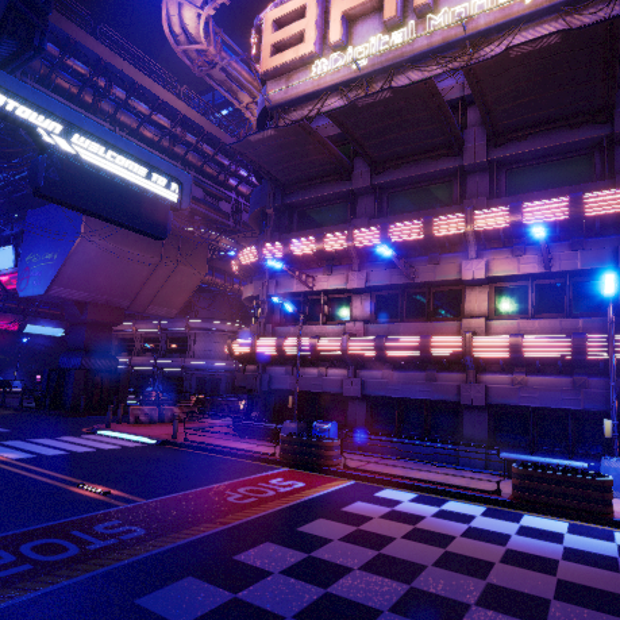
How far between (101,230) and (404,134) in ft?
65.8

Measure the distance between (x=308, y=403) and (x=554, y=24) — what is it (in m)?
18.0

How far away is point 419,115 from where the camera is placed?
1606cm

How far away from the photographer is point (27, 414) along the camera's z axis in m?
27.5

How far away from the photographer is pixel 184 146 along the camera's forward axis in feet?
97.6

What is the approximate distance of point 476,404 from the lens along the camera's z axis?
50.5ft

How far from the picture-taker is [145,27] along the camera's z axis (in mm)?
72220

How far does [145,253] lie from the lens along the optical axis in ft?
99.9

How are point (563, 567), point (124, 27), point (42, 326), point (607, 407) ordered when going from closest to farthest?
point (563, 567) < point (607, 407) < point (42, 326) < point (124, 27)

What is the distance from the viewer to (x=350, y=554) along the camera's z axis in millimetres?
7370

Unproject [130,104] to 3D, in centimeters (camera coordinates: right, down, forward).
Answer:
(-1013, -1157, 2534)

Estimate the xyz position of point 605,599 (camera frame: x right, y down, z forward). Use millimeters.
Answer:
(4388, 4289, 6090)

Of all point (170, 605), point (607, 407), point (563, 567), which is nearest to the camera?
point (170, 605)

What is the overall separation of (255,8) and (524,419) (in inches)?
3472

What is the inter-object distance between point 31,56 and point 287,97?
15030 millimetres

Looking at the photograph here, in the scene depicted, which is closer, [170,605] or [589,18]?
[170,605]

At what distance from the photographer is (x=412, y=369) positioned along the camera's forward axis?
56.5ft

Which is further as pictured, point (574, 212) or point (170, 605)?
point (574, 212)

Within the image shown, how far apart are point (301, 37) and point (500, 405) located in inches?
761

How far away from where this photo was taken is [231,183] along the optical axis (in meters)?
33.3

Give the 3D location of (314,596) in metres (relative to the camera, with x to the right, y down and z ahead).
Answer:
(0.06, 3.99, 5.85)

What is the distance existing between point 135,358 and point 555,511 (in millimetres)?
52071

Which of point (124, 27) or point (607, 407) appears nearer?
point (607, 407)
